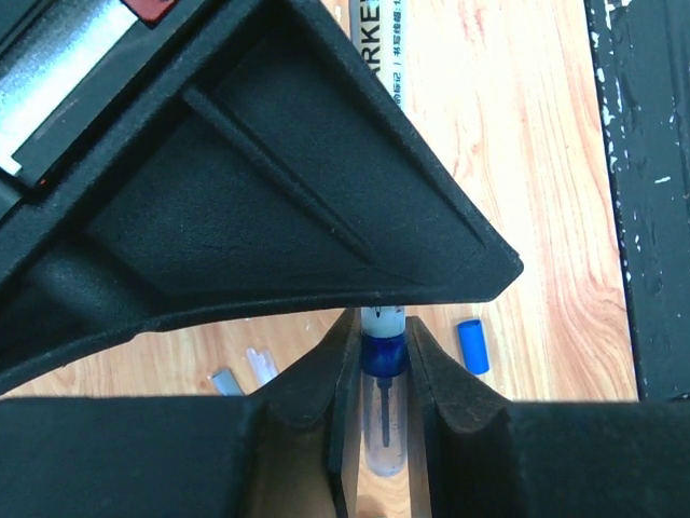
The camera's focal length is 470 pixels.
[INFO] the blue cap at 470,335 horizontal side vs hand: Right
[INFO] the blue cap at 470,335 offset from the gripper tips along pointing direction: 6.8 centimetres
